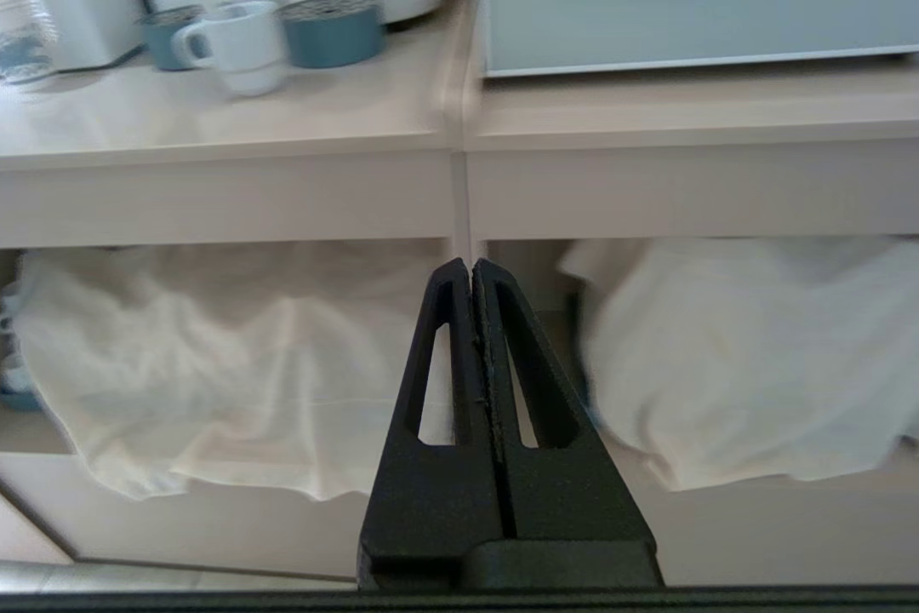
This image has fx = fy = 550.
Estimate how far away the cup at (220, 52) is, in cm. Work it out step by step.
True span ≈ 9.9 cm
Edge pixels: (181, 59), (283, 43)
Apparent span = sqrt((283 - 181)^2 + (59 - 43)^2) = 103 px
Distance = focal length * true span / apparent span = 550 * 9.9 / 103 = 52.9 cm
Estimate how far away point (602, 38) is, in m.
0.463
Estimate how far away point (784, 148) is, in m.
0.417
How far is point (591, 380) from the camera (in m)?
0.722
